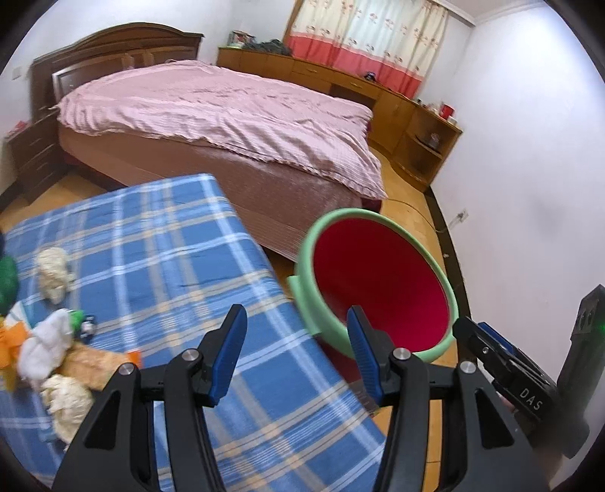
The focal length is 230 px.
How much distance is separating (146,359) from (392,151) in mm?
2889

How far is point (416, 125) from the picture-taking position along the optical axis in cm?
203.7

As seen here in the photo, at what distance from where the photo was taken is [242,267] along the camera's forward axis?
0.872 feet

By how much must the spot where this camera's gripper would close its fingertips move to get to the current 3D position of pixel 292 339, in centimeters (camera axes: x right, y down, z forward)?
(-0.7, 5.5, 9.2)

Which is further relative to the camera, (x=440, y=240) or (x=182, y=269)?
(x=440, y=240)

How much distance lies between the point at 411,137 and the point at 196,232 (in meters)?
2.461

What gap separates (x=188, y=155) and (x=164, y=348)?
2.334 feet

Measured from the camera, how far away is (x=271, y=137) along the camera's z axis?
693mm

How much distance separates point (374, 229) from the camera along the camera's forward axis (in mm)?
374

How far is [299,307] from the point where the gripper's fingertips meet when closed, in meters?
0.123

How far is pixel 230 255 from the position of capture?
0.895ft

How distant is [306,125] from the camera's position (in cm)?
82.0

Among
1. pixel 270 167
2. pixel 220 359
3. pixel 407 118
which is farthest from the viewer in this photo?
pixel 407 118

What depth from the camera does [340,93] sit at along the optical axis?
7.751 feet

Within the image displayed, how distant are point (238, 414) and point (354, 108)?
1.881 m

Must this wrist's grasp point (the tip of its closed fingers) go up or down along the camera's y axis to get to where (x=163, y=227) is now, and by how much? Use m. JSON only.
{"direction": "up", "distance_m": 0.065}

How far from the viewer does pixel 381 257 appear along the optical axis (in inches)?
15.94

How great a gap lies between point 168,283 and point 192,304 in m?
0.039

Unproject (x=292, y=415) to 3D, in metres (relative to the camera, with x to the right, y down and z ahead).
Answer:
(-0.007, 0.147, 0.169)

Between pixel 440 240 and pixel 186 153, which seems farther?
pixel 440 240

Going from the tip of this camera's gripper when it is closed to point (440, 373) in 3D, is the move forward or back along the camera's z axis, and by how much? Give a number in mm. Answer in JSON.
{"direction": "back", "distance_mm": 66}

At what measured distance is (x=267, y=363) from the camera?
199 mm

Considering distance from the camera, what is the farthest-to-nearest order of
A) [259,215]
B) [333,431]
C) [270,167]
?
[259,215]
[270,167]
[333,431]

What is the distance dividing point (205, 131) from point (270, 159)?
273 millimetres

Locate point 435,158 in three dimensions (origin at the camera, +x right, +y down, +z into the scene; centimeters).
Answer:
(137.4, -93.9, 194.7)

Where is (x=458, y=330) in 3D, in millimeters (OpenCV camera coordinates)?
(122, 62, 141)
